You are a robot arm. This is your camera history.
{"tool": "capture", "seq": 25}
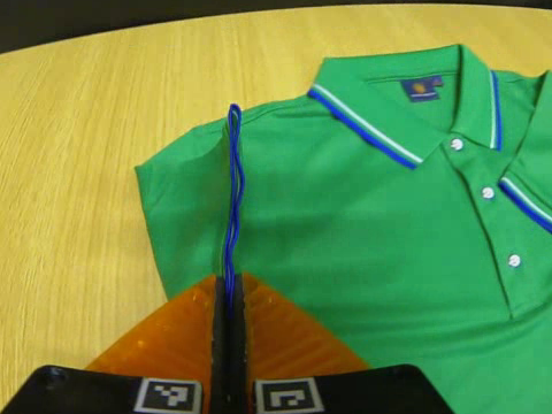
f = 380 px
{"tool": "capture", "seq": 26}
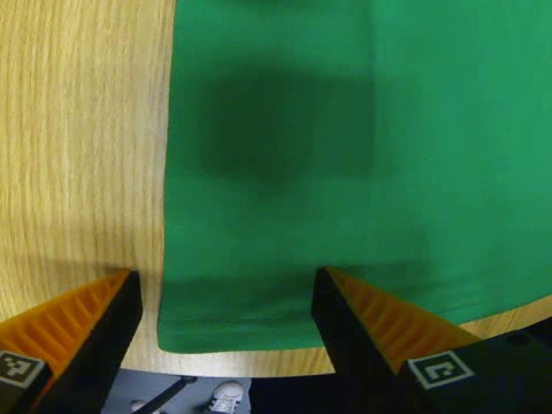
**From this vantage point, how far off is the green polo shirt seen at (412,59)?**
about 132 mm

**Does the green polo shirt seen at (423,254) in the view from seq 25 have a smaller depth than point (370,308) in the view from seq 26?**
no

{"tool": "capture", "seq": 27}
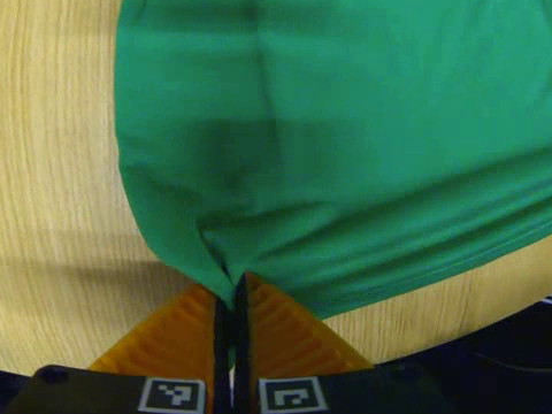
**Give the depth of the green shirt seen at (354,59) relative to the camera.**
about 172 mm

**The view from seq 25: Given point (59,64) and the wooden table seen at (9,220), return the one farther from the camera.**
point (59,64)

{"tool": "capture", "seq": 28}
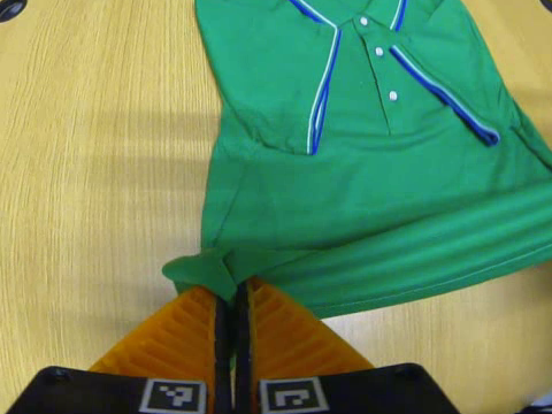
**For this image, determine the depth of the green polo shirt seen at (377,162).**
about 308 mm

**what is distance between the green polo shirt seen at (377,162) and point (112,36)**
about 313 mm

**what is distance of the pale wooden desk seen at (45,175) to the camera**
about 288 mm

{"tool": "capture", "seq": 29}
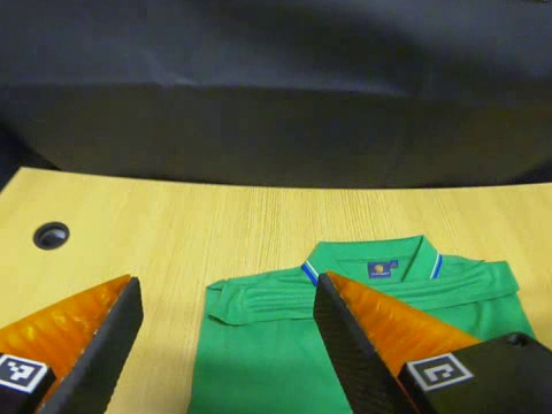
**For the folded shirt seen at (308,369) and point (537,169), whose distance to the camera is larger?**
point (537,169)

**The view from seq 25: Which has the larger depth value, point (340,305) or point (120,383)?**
point (340,305)

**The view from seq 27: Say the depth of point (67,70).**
about 155 mm

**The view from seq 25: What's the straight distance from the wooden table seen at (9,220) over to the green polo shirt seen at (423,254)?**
about 267 mm

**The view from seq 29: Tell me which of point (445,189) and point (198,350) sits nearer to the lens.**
point (198,350)

